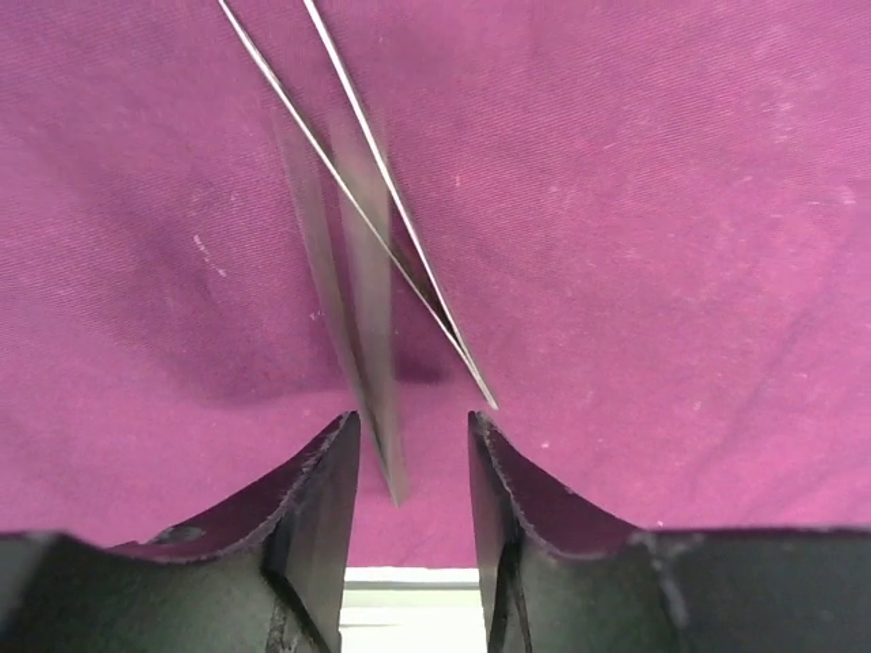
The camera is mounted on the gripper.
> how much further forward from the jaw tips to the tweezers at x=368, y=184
3.1 cm or so.
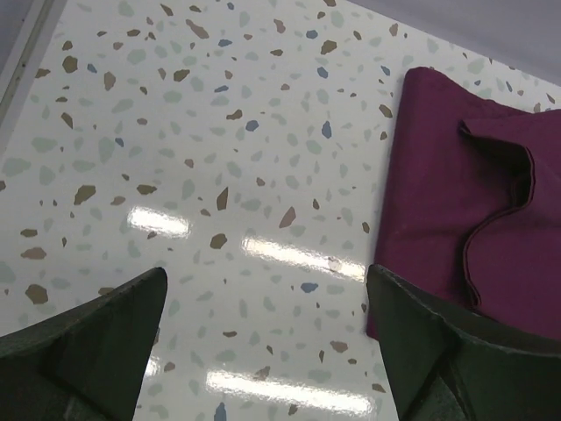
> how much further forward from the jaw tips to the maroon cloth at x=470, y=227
16.7 cm or so.
